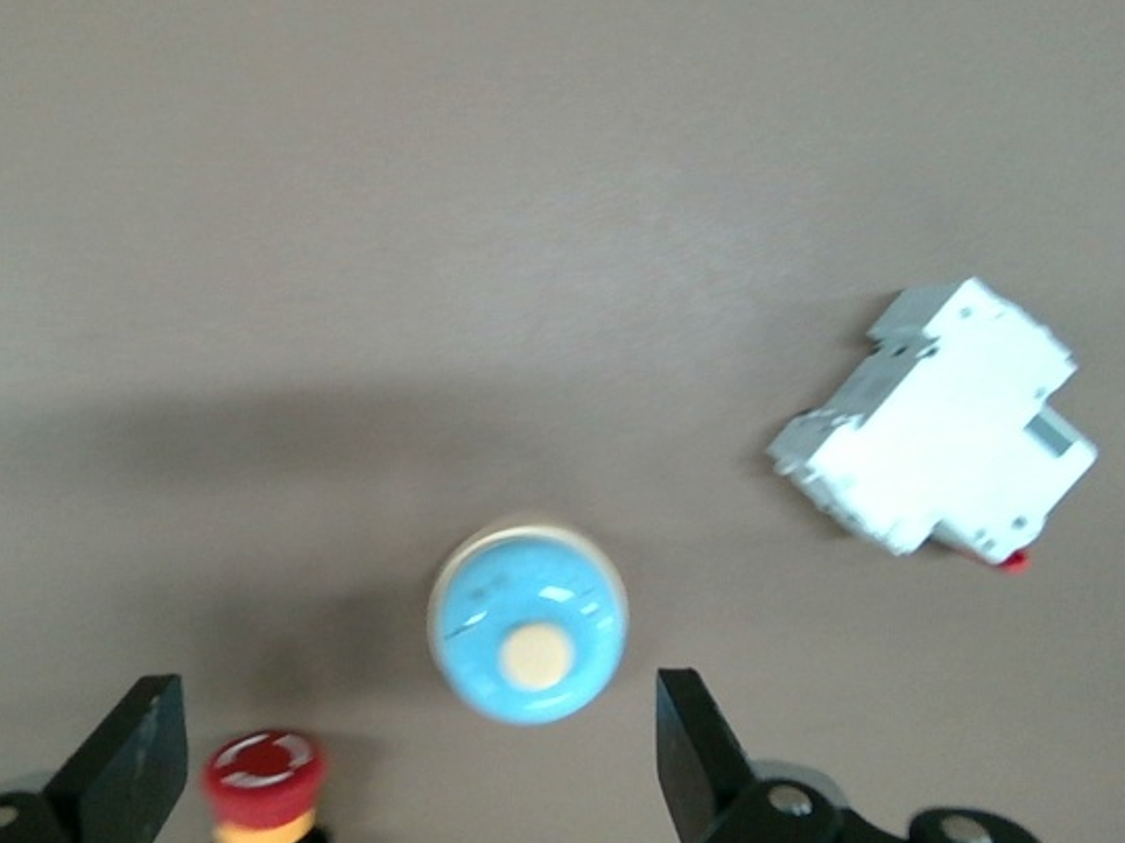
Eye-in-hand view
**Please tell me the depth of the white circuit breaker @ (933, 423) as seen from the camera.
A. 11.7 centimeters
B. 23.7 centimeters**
B

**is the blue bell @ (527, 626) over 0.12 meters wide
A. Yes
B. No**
B

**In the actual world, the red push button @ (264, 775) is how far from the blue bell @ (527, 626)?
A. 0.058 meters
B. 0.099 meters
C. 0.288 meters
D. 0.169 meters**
B

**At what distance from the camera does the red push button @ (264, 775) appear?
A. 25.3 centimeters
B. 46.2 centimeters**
A

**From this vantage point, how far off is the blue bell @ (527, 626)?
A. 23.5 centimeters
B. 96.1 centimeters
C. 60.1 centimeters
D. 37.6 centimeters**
A

